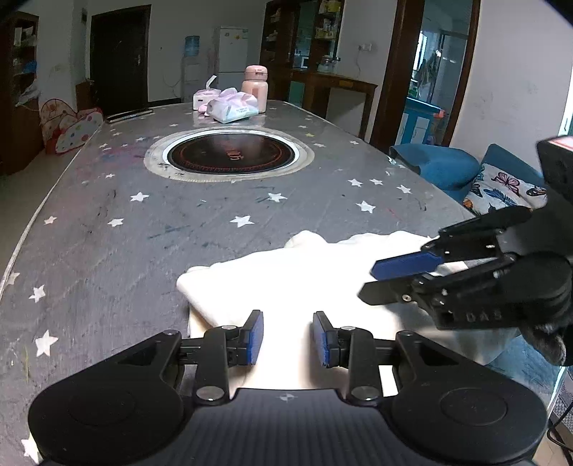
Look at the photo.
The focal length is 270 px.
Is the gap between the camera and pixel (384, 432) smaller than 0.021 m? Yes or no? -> No
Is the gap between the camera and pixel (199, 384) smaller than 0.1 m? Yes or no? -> Yes
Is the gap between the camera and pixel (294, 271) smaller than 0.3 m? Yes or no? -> Yes
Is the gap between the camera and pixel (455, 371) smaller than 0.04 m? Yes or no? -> No
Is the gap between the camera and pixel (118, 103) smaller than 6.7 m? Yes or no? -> Yes
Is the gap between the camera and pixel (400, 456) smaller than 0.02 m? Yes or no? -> No
